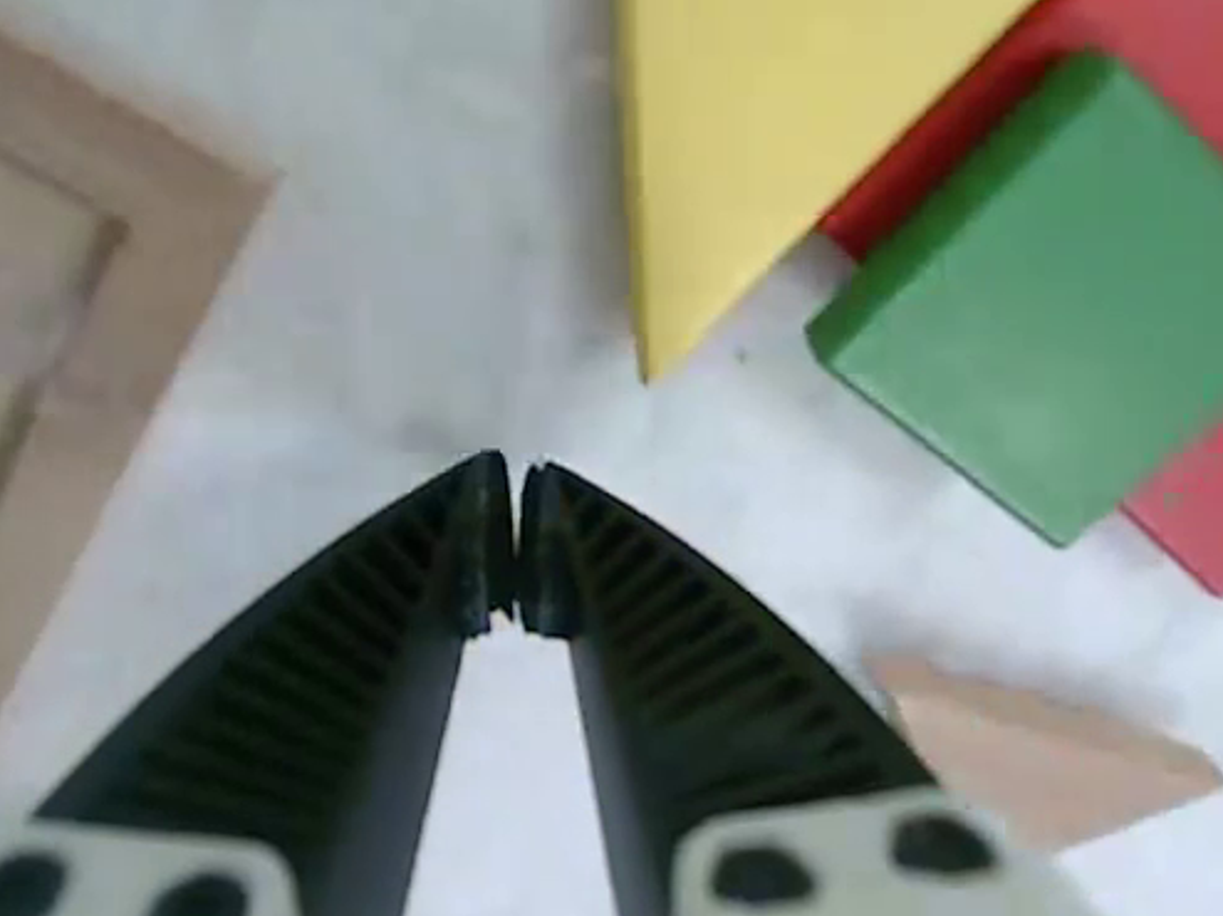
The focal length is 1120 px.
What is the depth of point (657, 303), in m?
0.13
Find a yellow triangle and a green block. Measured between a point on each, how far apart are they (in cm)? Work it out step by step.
Yellow triangle: at (867, 3), depth: about 12.2 cm
Green block: at (1078, 288), depth: about 12.2 cm
Gap in the image plane: about 3.8 cm
Depth gap = 12.2 - 12.2 = 0.0 cm
Total distance = sqrt(gap in the image plane^2 + depth gap^2) = sqrt(3.8^2 + 0.0^2) = 3.8 cm
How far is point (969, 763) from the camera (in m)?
0.15
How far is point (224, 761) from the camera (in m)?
0.09
